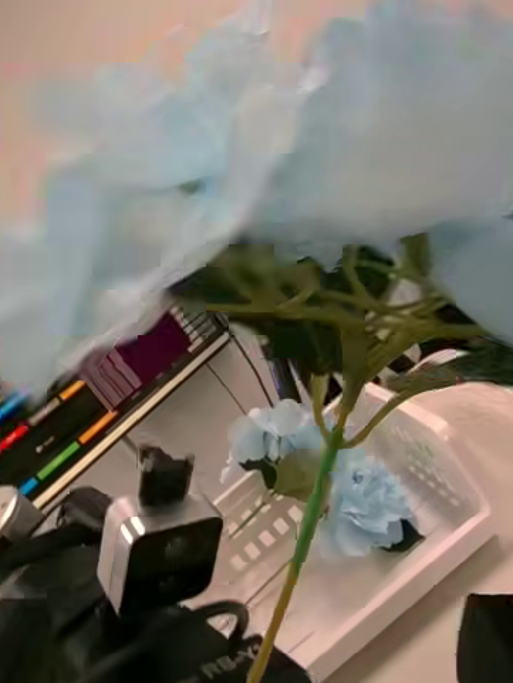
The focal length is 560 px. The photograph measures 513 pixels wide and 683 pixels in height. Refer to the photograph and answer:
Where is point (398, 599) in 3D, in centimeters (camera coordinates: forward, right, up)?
(50.5, 12.8, -23.3)

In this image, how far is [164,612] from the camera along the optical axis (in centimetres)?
22.6

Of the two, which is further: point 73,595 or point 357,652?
point 357,652

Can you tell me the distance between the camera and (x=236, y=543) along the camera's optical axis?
2.462 ft

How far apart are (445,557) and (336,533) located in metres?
0.11

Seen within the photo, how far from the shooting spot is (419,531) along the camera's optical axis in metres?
0.60

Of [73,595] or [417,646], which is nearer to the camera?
[73,595]

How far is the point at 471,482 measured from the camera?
0.52 meters

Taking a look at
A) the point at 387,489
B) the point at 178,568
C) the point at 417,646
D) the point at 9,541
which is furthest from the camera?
the point at 387,489

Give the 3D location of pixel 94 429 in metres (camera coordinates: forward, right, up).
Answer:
(1.868, -0.545, -0.296)

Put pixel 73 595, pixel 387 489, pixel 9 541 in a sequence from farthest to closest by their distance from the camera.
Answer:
pixel 387 489 > pixel 9 541 > pixel 73 595

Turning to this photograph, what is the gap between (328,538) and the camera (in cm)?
57.6

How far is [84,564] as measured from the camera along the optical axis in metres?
0.32

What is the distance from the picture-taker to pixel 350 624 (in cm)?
50.7

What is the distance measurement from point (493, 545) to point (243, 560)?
34.4 centimetres

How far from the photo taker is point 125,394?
196.4cm

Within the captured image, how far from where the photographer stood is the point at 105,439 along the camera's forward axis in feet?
6.26

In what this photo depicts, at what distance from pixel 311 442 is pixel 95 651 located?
456mm

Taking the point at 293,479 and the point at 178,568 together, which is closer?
the point at 178,568

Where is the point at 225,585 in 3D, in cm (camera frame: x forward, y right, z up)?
(74.7, -4.2, -32.7)

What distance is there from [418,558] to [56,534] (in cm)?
37.4

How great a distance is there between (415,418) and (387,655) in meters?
0.22

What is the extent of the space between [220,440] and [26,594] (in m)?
1.97
